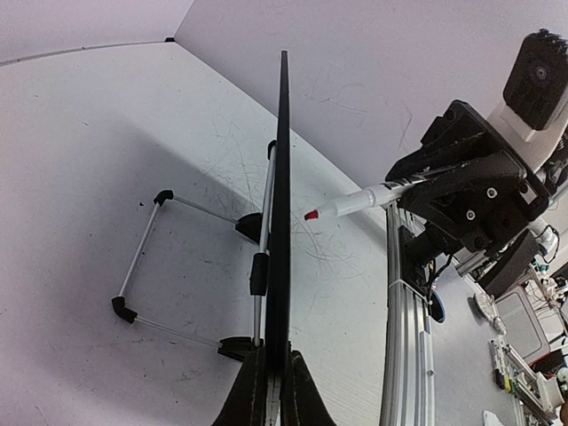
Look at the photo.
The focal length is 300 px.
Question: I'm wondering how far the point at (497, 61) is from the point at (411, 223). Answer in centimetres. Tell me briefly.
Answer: The Euclidean distance from the point at (411, 223) to the point at (497, 61) measures 46.0 centimeters.

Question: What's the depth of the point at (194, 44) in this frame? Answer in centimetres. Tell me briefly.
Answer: The distance between the lens and the point at (194, 44) is 72.4 centimeters.

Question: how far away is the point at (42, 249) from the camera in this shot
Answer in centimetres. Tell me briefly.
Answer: From the lens, the point at (42, 249) is about 20.9 centimeters away.

